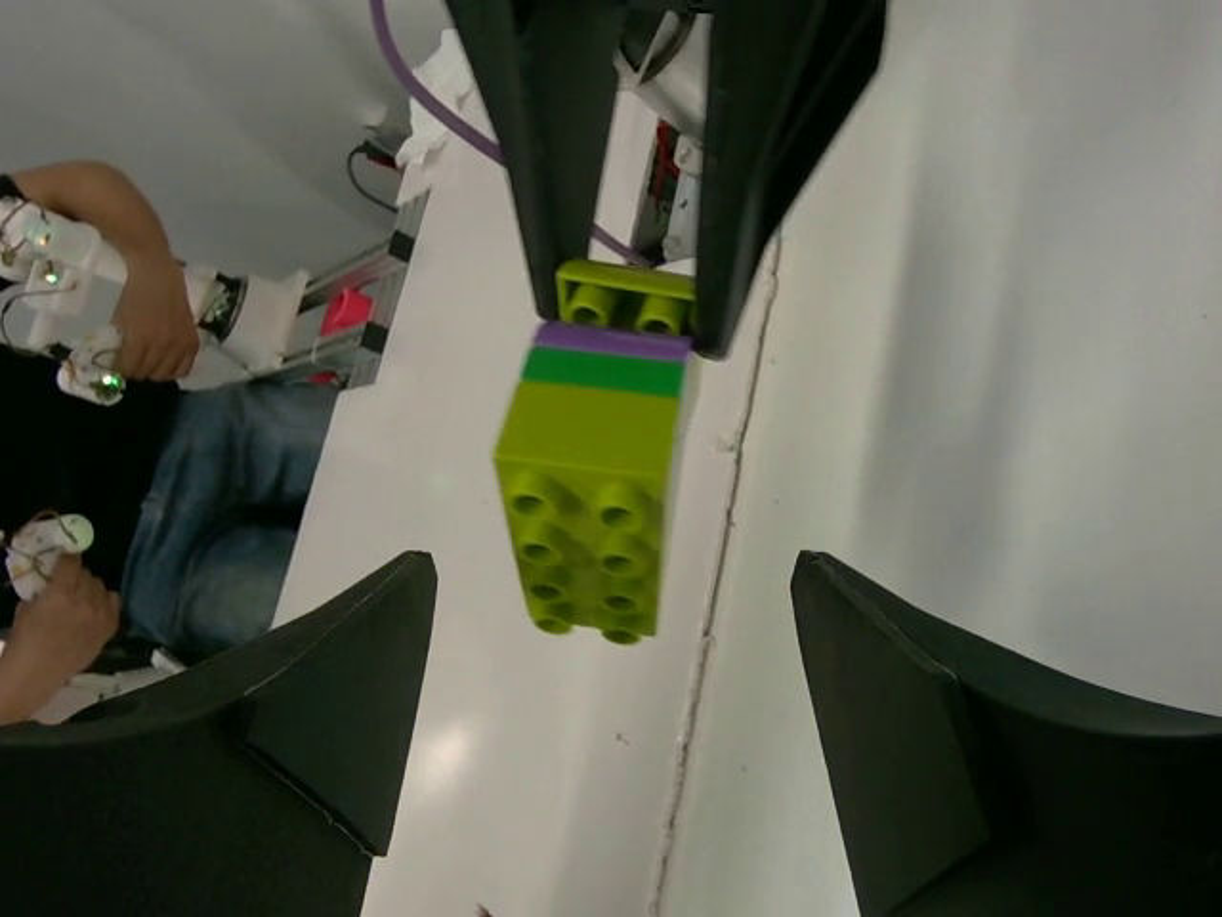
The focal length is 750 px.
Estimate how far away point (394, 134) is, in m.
1.201
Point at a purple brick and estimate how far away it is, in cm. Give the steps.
Pixel: (558, 335)
Endpoints: (538, 333), (689, 350)
Size in pixels = √((689 − 538)² + (350 − 333)²) = 152 px
Real size ≈ 3.1 cm
Depth = focal length × real size / size in pixels = 750 × 3.1 / 152 = 15.3 cm
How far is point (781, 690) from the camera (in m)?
0.342
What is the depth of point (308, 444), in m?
0.968
